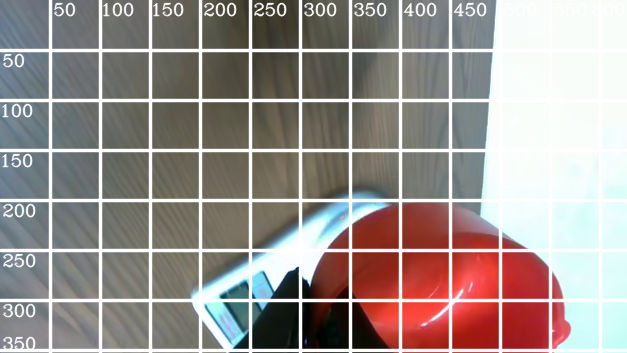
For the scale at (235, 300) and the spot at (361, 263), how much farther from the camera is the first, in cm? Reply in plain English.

It's 19.9 cm deeper.

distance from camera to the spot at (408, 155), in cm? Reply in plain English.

Maybe 38.5 cm.

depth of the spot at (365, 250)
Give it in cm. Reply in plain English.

Approximately 7.8 cm.

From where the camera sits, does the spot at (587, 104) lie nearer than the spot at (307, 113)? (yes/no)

No.

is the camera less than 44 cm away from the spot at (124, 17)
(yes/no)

Yes.

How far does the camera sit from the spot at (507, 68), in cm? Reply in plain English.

Somewhere near 41.7 cm.

